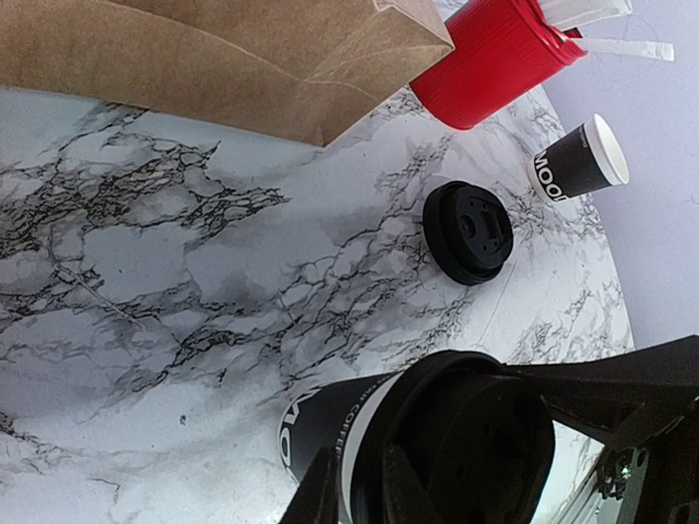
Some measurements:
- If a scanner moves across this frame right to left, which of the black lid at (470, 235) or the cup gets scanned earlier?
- The cup.
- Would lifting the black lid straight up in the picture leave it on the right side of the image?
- Yes.
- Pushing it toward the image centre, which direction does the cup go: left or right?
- Left.
